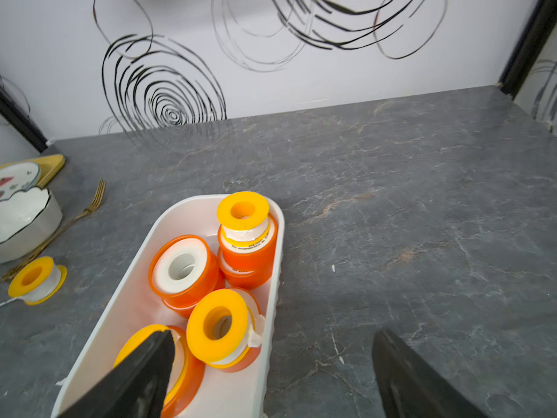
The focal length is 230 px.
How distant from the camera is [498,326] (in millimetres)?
221

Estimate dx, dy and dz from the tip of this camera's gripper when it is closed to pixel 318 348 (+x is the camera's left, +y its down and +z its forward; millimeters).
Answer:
(-41, 76, 134)

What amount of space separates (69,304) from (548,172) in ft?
2.17

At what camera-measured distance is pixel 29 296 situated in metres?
0.30

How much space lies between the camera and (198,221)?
1.041 ft

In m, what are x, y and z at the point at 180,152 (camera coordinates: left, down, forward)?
(0.219, -0.118, 0.512)

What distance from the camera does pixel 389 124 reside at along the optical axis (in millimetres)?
451

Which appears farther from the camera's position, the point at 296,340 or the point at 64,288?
the point at 64,288

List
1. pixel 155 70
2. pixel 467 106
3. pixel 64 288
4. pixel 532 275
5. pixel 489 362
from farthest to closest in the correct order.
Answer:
pixel 155 70
pixel 467 106
pixel 64 288
pixel 532 275
pixel 489 362

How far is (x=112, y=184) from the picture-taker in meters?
0.47

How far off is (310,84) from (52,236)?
57.9 cm

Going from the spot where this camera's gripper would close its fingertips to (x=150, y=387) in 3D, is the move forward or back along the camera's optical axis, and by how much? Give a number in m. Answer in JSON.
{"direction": "back", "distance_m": 0.017}

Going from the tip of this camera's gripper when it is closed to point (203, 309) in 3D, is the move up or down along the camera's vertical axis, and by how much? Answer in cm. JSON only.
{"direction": "down", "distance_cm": 3.8}

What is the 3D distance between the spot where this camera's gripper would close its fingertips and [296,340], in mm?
161

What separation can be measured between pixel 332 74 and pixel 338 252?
0.40m

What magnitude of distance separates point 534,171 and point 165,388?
1.545 ft

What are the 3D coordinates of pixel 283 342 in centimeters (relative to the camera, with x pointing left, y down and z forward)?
(-0.5, 12.6, 23.7)

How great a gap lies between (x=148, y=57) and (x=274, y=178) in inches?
16.59

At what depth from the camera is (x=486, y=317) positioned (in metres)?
0.23

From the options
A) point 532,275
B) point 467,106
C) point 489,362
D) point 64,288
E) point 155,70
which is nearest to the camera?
point 489,362

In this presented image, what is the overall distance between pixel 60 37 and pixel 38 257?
47.5 cm

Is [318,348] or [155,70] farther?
[155,70]

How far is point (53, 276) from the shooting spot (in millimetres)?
320

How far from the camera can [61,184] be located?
1.667ft

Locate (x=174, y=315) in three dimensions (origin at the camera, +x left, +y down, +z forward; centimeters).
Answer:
(12.2, 11.6, 27.0)

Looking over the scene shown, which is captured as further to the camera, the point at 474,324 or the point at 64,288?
the point at 64,288

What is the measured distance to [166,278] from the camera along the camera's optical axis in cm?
24.8
